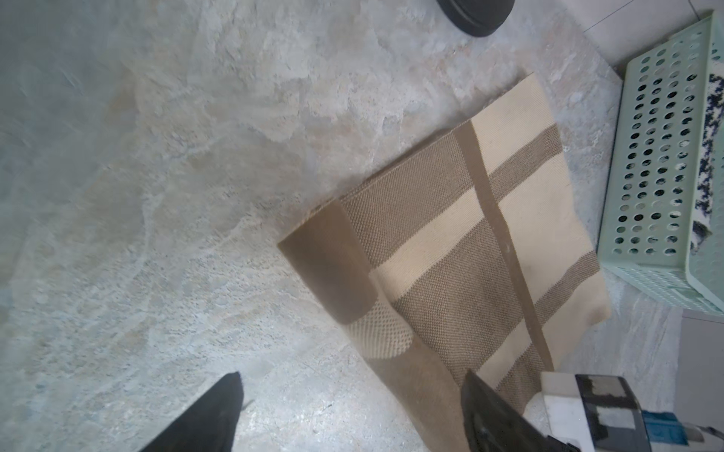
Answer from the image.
### Closer to the TCP: the mint-green basket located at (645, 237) or the cloth located at (448, 262)?
cloth

